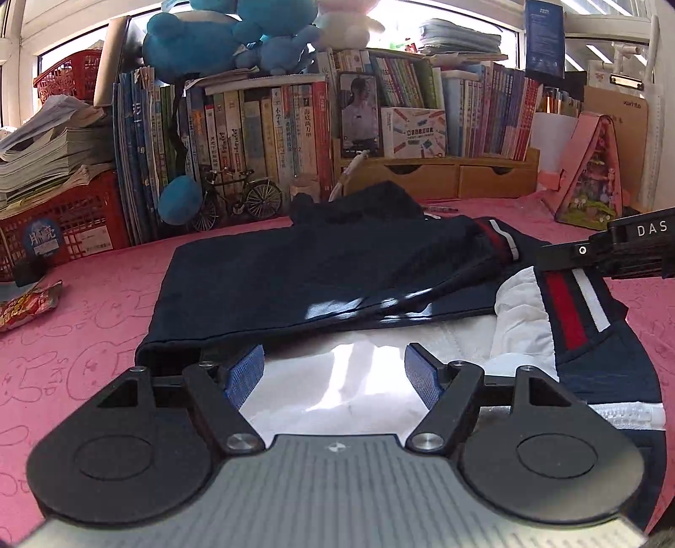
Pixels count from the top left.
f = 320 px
**Question:** Depth estimate for the model bicycle at (240, 197), please. [inches] Round it. Tell me briefly.
**Answer:** The depth of the model bicycle at (240, 197) is 20 in.

**Question:** Find the distance between the pink tablecloth at (85, 329) and the camera. [inches] Round it. Answer in a sentence.
**Answer:** In this image, the depth of the pink tablecloth at (85, 329) is roughly 10 in.

**Question:** Please report the distance between the lens and point (354, 105). [inches] Round it. Tell me briefly.
**Answer:** The image puts point (354, 105) at a depth of 20 in.

**Question:** From the camera, how far is the navy jacket at (295, 274) in inches? Round it. Answer in a sentence.
**Answer:** The distance between the lens and the navy jacket at (295, 274) is 12 in.

**Question:** Checking: how far is the pink house model at (591, 177) from my camera right now in inches? Round it. Answer in a sentence.
**Answer:** The depth of the pink house model at (591, 177) is 18 in.

**Question:** If I'm looking through this camera, how far away is point (549, 49) in inches? Round it. Tell me briefly.
**Answer:** The distance from the camera to point (549, 49) is 19 in.

**Question:** Point (533, 50): how much farther than point (152, 182) in inches? Round it. Answer in a sentence.
**Answer:** Point (533, 50) sits deeper in the scene than point (152, 182), by 3 in.

